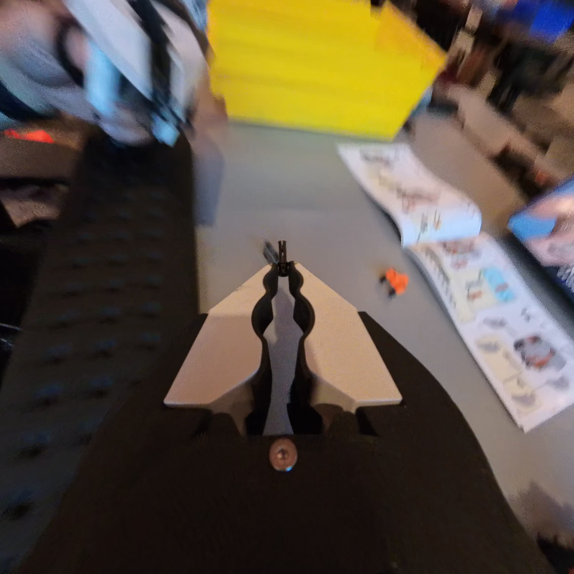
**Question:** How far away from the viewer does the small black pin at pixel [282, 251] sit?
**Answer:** It's about 6.2 in away.

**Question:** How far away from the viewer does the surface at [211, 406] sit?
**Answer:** That's 2.5 in.

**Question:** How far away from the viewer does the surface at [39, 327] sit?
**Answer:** Depth: 5.6 in.

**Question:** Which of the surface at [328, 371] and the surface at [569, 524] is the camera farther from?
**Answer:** I'd go with the surface at [569, 524].

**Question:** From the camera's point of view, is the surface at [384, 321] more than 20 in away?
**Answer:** Nope.

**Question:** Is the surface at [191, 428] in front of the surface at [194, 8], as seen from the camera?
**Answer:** Yep.

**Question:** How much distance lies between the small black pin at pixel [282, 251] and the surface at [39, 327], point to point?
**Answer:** The distance is about 5.9 in.

